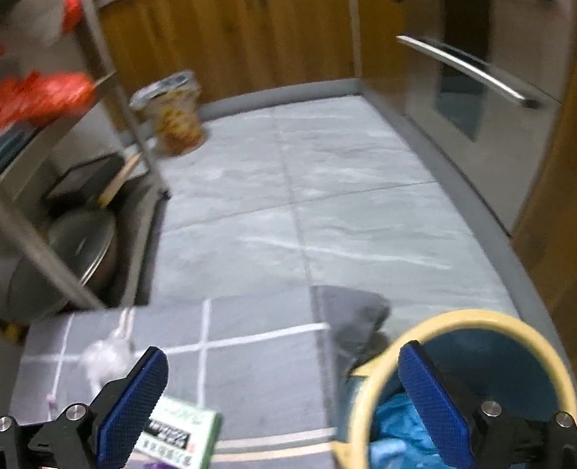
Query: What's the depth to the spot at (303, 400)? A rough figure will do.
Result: Roughly 26 centimetres.
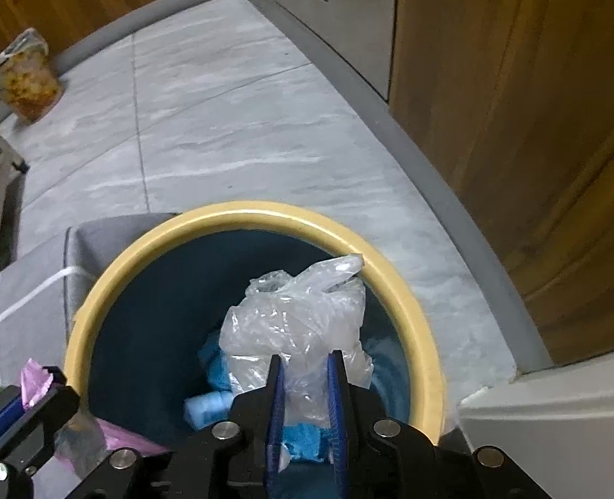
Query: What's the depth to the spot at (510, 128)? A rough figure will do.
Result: Roughly 27 centimetres.
